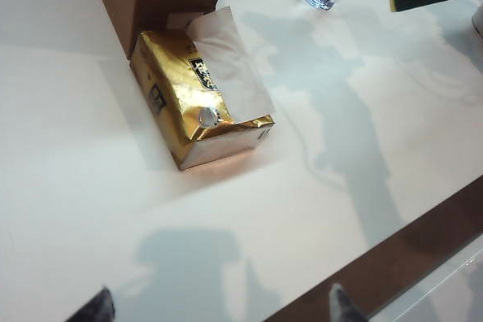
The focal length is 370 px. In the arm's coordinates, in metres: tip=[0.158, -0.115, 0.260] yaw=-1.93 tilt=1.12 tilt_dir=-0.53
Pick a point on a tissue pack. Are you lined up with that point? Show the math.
Tissue pack: at (197, 97)
Spot straight below the gripper: below the picture
Offset right in the picture ≈ 0.010 m
Offset up in the picture ≈ 0.219 m
Picture right, in the arm's axes = (cos(yaw), sin(yaw)) = (cos(-1.93), sin(-1.93)) = (-0.352, -0.936)
Picture up, in the arm's axes = (-sin(yaw), cos(yaw)) = (0.936, -0.352)
Move = offset right · picture right + offset up · picture up = 0.010 · (-0.352, -0.936) + 0.219 · (0.936, -0.352) = (0.201, -0.086) m
Goal = tip + move = (0.158, -0.115) + (0.201, -0.086) = (0.359, -0.201) m
Distance to move = √(0.201² + (-0.086)²) = 0.219 m
Lined up (within 0.02 m)? 0.219 ≥ 0.02, so no
